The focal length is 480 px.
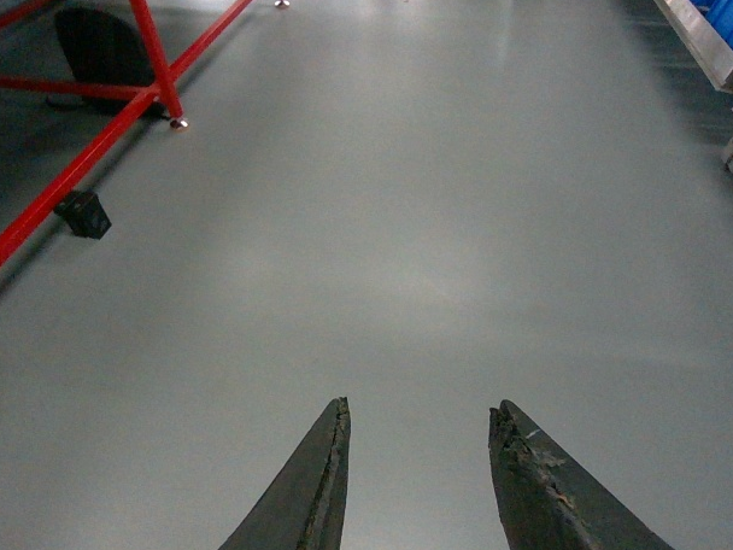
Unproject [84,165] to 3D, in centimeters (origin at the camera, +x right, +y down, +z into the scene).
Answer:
(-92.3, -35.8, 158.4)

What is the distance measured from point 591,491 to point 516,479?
12 millimetres

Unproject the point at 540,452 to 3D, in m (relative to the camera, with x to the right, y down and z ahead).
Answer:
(0.028, 0.029, 0.077)

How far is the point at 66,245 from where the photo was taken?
5.027 ft

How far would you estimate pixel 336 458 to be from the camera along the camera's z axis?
0.264ft

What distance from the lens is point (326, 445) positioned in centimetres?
8.1

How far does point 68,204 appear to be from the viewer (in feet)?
4.803

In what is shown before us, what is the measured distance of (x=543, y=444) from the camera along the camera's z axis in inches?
3.11

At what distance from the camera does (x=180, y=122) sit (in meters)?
1.966

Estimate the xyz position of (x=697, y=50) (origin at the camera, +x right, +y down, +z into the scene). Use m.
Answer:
(1.228, -0.837, 1.783)

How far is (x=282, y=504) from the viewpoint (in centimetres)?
7.0

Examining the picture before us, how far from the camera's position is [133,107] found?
1.797m

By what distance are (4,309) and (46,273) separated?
0.150 meters

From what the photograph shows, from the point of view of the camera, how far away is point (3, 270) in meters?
1.461

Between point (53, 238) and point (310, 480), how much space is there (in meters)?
1.796
